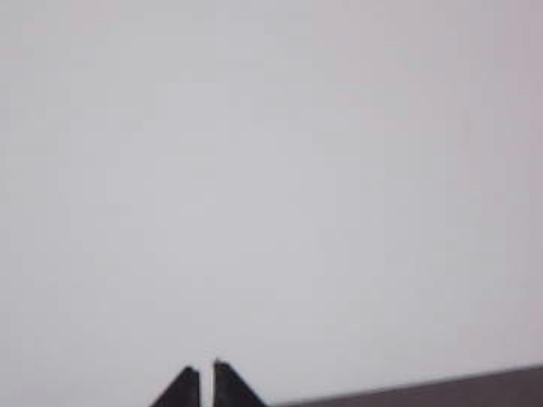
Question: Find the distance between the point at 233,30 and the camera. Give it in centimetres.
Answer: 74.3

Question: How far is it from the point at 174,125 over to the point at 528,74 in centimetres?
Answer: 37.9

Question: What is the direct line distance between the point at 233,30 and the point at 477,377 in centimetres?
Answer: 47.8

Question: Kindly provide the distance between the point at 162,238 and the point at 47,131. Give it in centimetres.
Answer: 17.9

